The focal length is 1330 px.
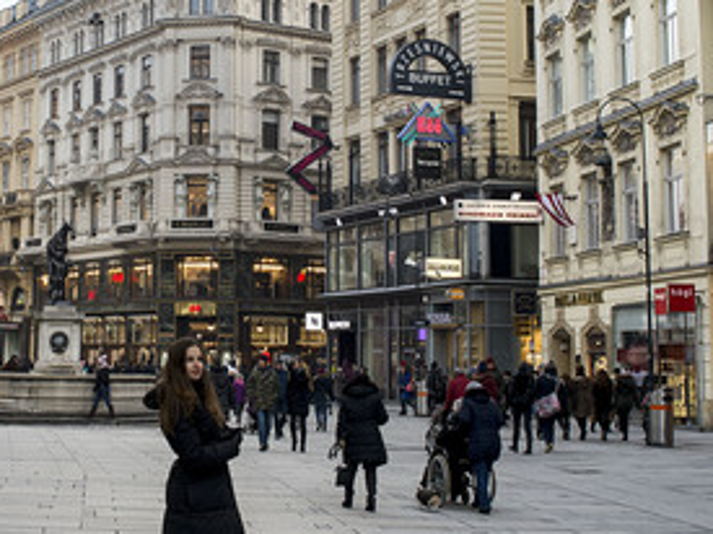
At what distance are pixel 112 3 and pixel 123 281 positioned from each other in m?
16.5

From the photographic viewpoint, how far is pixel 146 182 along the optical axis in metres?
71.3

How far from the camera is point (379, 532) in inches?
567

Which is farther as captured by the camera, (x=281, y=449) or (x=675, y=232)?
(x=675, y=232)

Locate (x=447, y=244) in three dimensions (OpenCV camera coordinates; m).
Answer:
(3.24, -0.84, 49.11)

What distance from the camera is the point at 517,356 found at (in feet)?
157

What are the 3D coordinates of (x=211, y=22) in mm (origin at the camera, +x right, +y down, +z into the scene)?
(-7720, -13089, 69895)

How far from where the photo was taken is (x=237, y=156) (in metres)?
69.6

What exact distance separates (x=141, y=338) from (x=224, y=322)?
521 cm

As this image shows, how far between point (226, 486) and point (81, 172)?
7050 cm

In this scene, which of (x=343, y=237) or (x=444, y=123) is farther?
(x=343, y=237)

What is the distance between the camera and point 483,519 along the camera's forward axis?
15.9m

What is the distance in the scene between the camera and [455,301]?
49.0 meters

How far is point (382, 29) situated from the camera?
54139 millimetres

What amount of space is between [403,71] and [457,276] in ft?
25.6

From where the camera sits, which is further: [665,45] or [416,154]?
[416,154]

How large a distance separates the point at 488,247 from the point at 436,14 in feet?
31.2

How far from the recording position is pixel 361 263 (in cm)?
5488

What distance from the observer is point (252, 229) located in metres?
69.5

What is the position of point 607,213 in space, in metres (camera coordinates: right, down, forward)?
(7.37, -1.62, 40.53)

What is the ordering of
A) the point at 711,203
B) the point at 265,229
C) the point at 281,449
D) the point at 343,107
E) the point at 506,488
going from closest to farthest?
the point at 506,488, the point at 281,449, the point at 711,203, the point at 343,107, the point at 265,229

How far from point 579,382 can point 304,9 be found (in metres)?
44.0

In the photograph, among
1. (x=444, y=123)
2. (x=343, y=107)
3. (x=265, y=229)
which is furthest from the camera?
(x=265, y=229)
